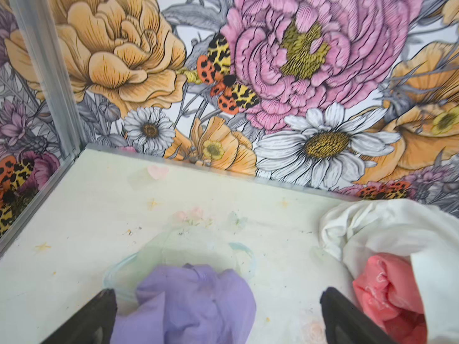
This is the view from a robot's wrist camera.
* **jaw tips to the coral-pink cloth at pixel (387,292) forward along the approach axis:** 19.2 centimetres
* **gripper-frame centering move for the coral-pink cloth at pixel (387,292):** right: 30.6 centimetres, then down: 25.0 centimetres
